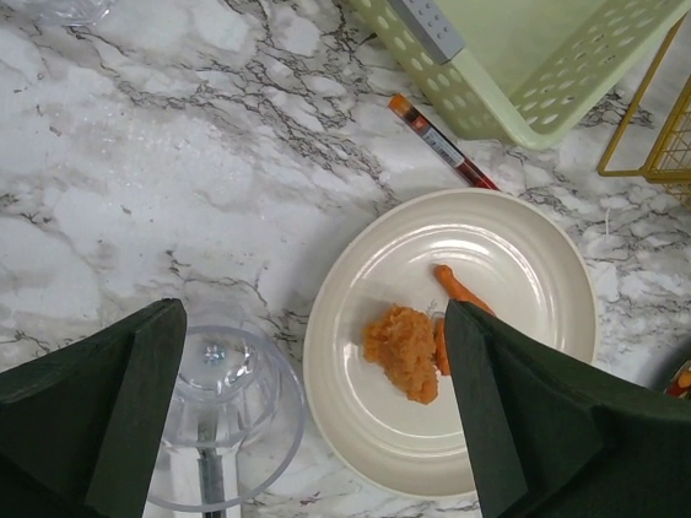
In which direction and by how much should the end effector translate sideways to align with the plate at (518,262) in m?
0.133 m right
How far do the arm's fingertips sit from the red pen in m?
0.183 m
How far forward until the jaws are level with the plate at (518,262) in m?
0.124 m
